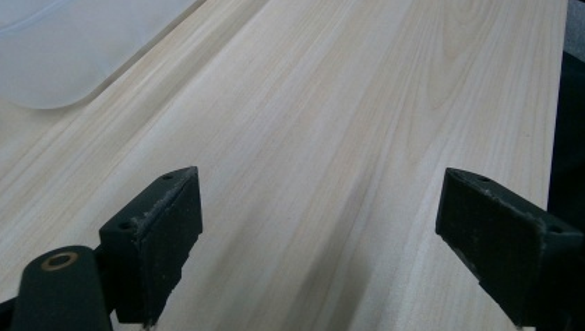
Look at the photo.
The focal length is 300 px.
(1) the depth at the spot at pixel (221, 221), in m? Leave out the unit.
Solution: 0.129
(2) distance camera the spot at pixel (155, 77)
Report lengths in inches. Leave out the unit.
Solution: 6.2
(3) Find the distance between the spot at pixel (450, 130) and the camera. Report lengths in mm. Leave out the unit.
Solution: 163
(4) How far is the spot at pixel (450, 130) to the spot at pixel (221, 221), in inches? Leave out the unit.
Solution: 5.0
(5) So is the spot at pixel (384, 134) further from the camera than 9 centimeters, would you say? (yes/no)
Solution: Yes
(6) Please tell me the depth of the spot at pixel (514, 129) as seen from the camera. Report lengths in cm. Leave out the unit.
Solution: 16.8
